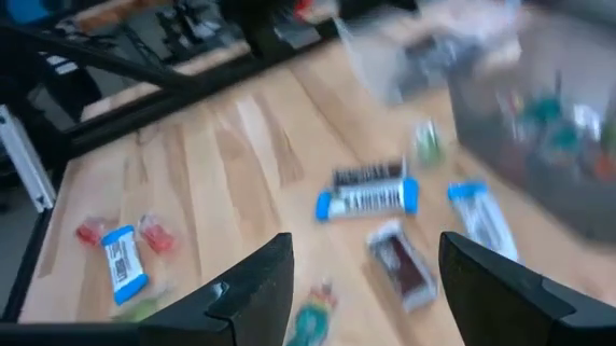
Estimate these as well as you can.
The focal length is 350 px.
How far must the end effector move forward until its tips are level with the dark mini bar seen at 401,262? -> 138mm
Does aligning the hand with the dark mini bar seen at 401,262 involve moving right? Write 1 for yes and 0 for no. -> 1
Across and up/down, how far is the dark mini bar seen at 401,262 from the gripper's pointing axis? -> right: 34mm; down: 91mm
